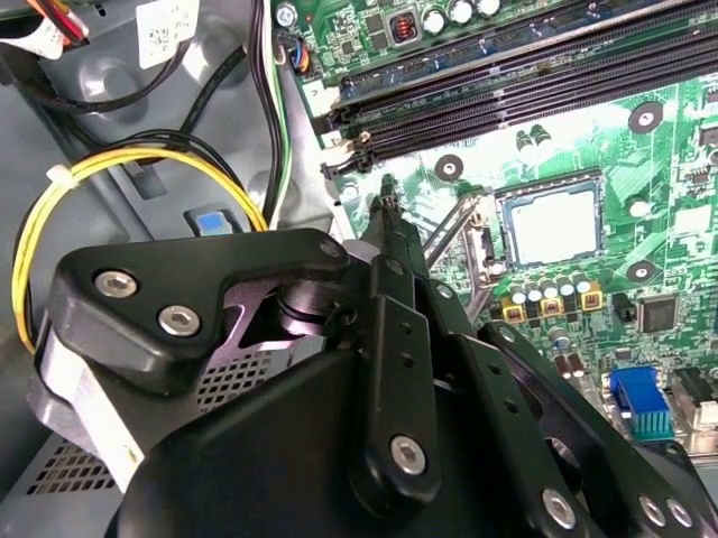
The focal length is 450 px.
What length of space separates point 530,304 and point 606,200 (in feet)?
0.202

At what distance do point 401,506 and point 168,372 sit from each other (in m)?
0.040

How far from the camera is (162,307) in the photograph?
0.074 meters

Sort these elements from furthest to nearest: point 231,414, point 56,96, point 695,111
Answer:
point 695,111 → point 56,96 → point 231,414

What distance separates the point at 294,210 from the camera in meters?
0.216

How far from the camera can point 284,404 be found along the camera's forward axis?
7.1 centimetres

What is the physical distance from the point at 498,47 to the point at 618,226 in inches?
4.18

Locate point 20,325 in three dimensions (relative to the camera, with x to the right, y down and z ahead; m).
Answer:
(-0.114, 0.020, 0.149)

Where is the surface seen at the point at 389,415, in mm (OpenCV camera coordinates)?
(5, 24, 70)

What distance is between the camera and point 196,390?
0.077 m

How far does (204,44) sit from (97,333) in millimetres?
149

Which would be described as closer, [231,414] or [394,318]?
[231,414]

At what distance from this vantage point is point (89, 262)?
0.244 ft

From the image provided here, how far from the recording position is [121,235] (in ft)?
0.711

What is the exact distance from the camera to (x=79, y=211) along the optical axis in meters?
0.194

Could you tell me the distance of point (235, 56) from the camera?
6.87 inches

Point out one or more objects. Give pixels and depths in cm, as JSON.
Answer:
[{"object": "socket", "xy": [550, 224], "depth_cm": 19.0}]

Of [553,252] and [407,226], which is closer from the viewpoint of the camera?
[407,226]
